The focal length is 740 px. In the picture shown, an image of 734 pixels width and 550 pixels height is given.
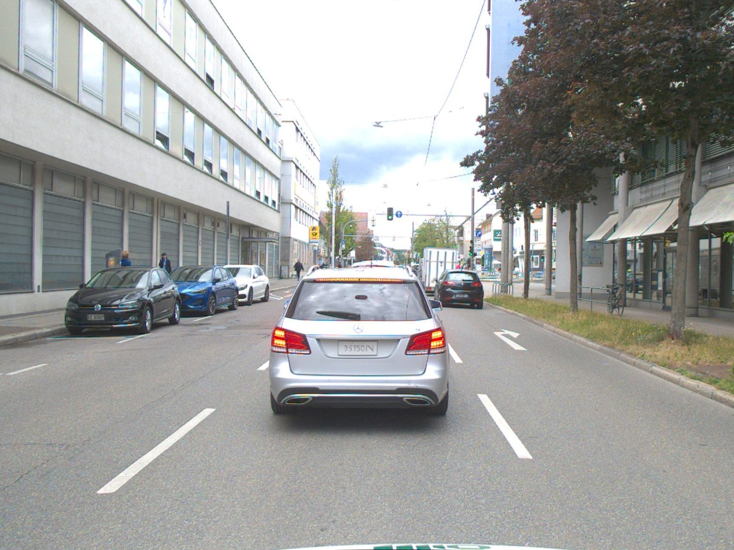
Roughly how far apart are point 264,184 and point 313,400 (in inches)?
1828

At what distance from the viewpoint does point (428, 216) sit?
62.1 metres

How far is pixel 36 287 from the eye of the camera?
67.8 feet

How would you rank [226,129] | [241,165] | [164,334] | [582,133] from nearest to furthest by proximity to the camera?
[164,334] → [582,133] → [226,129] → [241,165]

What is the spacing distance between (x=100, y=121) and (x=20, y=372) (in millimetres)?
13062

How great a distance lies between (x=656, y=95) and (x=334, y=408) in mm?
10394

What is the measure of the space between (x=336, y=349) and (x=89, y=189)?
19576 millimetres

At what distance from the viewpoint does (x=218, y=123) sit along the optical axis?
37.2m

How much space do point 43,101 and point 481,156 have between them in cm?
1932

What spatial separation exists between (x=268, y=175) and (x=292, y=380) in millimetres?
48278

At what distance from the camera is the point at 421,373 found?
22.2ft

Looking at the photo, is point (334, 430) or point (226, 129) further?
point (226, 129)

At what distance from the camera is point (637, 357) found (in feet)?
41.8

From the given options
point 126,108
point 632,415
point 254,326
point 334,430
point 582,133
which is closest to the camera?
point 334,430

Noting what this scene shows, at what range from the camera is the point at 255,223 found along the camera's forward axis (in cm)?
4774

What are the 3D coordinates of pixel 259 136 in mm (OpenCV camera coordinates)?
(-7402, -9095, 51193)

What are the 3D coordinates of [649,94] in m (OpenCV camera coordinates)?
(5.62, -3.42, 14.52)

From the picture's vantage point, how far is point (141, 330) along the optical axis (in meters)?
16.5

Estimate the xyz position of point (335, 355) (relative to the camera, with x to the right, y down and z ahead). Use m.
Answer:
(-0.29, 0.71, 6.82)

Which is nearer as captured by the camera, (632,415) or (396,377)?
(396,377)

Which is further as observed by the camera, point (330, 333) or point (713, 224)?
point (713, 224)

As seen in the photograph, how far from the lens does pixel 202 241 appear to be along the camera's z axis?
38.2 m

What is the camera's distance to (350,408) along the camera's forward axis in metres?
6.72
